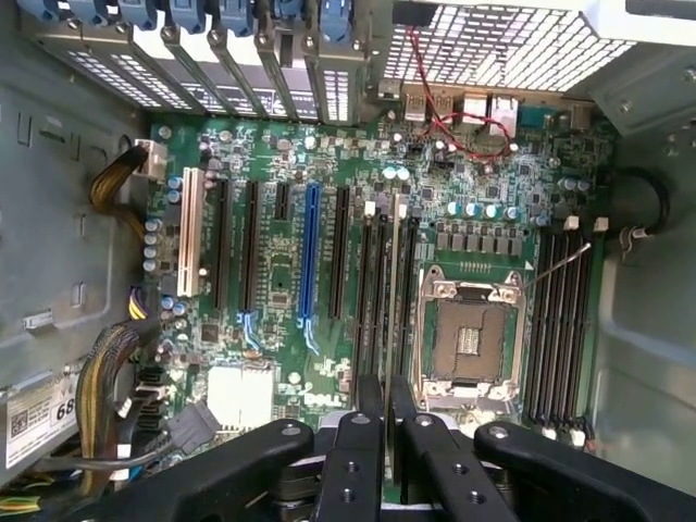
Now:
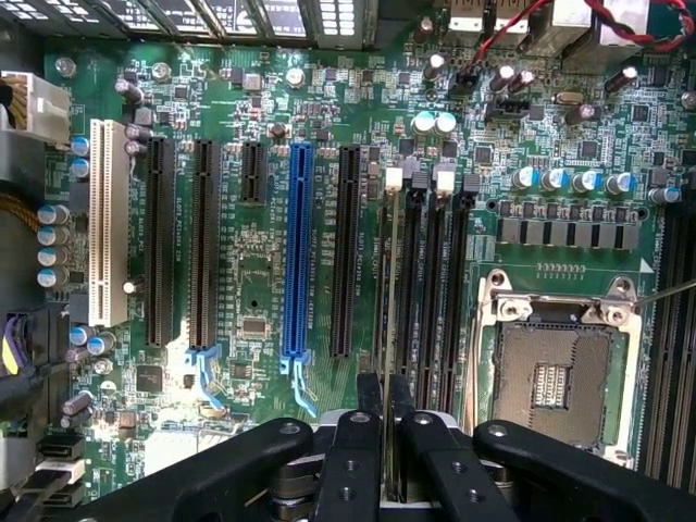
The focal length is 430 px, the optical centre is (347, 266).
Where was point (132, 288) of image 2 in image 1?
[205, 272]
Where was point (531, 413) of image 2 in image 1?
[456, 358]
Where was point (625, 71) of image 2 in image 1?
[511, 146]
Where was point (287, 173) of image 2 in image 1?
[304, 202]
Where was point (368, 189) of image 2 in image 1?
[354, 213]
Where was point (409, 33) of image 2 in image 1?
[381, 117]
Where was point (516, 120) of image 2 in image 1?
[447, 172]
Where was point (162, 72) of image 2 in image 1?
[226, 137]
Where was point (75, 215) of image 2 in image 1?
[166, 226]
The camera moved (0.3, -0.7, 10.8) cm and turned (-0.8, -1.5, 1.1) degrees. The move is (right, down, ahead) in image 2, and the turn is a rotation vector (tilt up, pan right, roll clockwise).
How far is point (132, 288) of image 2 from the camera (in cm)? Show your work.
Same point in image 1: (205, 272)
Lens distortion: small
Without the rotation = (205, 272) rotated by (0.8, 1.5, -1.1) degrees = (217, 269)
Disparity in x = 217 - 132 = 85 px
Pixels from centre = 217 - 347 = -130 px
Depth = (focal length · move right - pixels from centre · move ahead) / disparity = (430 · 0.3 - (-130) · 10.8) / 85 = (129 - (-1404)) / 85 = 1533 / 85 = 18.0 cm
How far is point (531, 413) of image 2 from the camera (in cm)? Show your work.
Same point in image 1: (456, 358)
Lens distortion: small
Without the rotation = (456, 358) rotated by (0.8, 1.5, -1.1) degrees = (469, 350)
Disparity in y = 350 - 413 = -63 px
Pixels from centre = 350 - 266 = 84 px
Depth = (focal length · move down - pixels from centre · move ahead) / disparity = (430 · (-0.7) - 84 · 10.8) / (-63) = (-301 - 907.2) / (-63) = -1208.2 / (-63) = 19.2 cm
